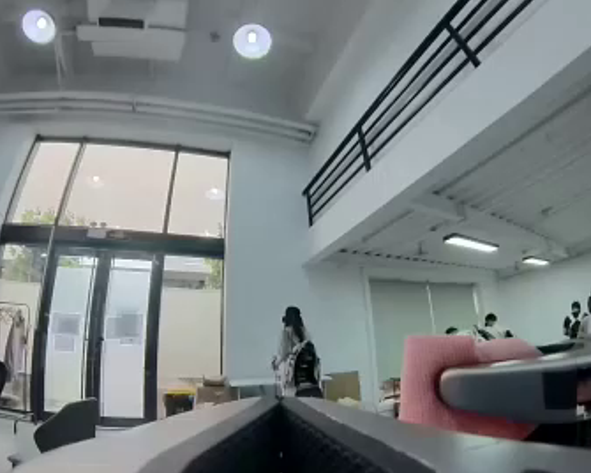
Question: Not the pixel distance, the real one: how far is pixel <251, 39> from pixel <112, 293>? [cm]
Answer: Estimated: 398.3 cm.

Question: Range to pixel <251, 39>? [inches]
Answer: Somewhere near 129.1 in.

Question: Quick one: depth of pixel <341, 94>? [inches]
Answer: Pixel <341, 94> sits about 157.0 in away.

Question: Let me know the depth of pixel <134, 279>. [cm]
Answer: 330.3 cm or so.

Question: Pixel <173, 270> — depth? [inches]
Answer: It's roughly 141.0 in from the lens.

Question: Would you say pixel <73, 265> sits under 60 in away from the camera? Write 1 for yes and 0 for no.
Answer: 0

